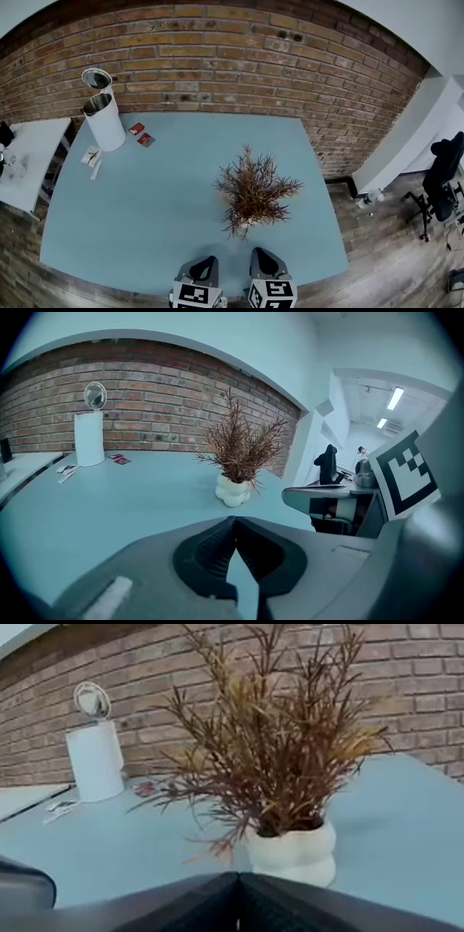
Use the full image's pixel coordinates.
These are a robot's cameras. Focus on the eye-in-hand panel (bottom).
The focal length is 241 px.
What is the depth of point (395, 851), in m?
0.26
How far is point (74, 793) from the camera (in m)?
0.75
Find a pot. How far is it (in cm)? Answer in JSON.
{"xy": [293, 852], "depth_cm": 21.4}
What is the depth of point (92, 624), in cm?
77.3
